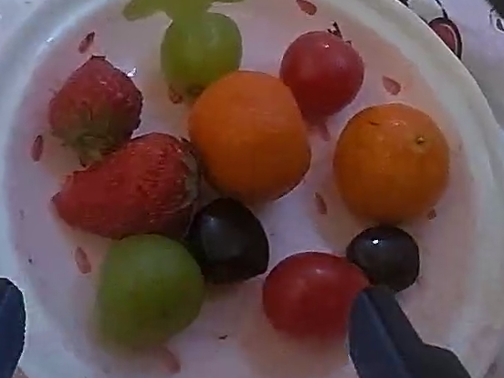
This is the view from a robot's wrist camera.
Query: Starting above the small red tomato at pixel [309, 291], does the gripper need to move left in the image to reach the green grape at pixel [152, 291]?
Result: yes
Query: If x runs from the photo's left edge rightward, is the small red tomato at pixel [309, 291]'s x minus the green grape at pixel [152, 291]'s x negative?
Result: no
